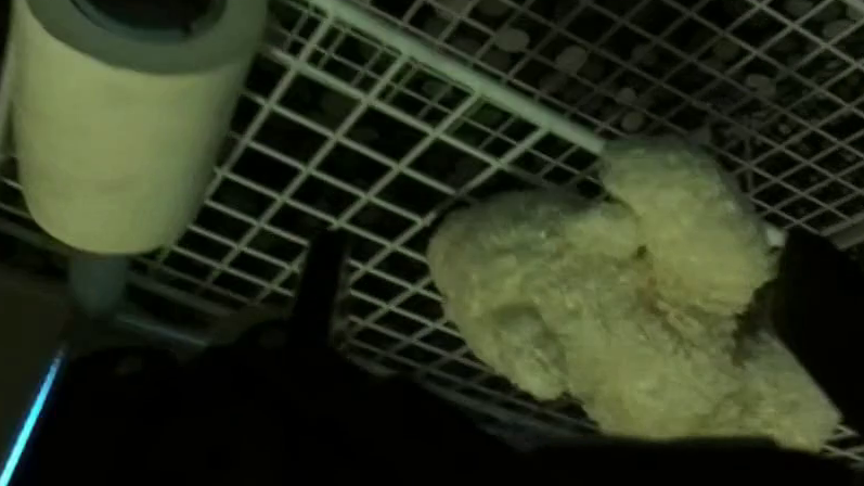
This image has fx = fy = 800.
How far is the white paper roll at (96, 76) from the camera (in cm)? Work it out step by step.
Physical span ≈ 6.1 cm
Endpoints: (15, 76), (243, 76)
Span in pixels = 243 - 15 = 228 px
Depth = focal length × physical span / span in pixels = 800 × 6.1 / 228 = 21.4 cm
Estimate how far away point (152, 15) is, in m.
0.216
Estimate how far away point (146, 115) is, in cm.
21.6
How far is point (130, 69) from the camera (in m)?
0.202
